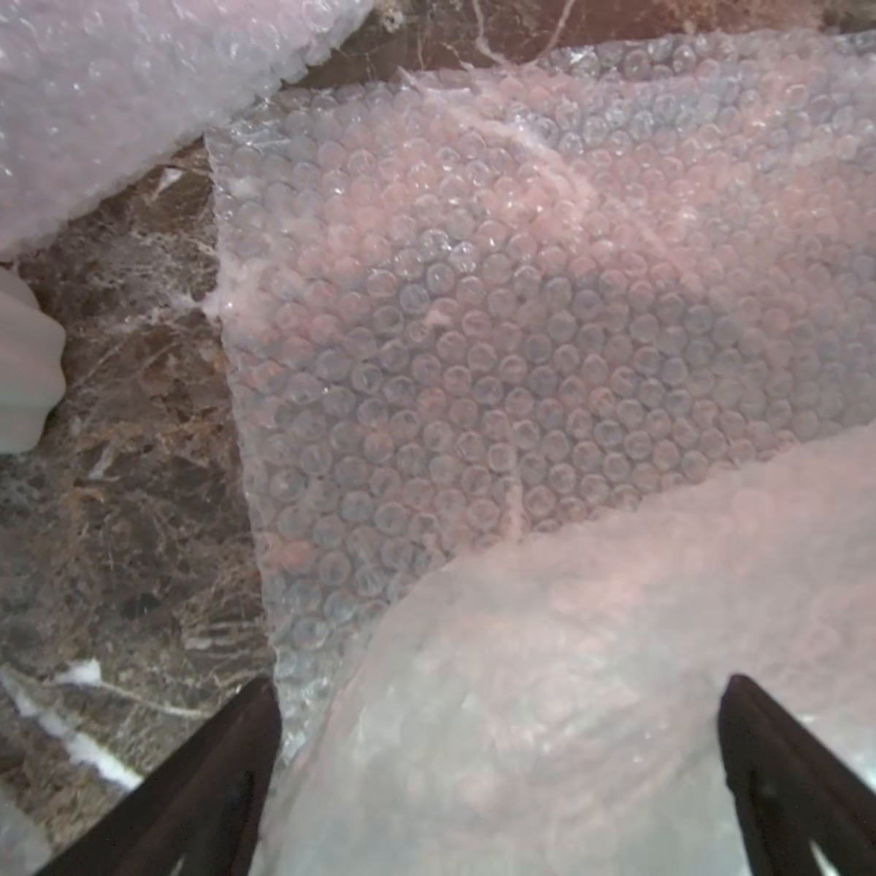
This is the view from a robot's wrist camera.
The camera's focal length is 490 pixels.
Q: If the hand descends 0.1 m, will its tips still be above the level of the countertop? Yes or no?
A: No.
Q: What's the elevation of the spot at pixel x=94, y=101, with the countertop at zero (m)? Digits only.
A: 0.027
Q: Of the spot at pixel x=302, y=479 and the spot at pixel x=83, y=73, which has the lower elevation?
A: spot at pixel x=302, y=479
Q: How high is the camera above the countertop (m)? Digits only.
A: 0.162
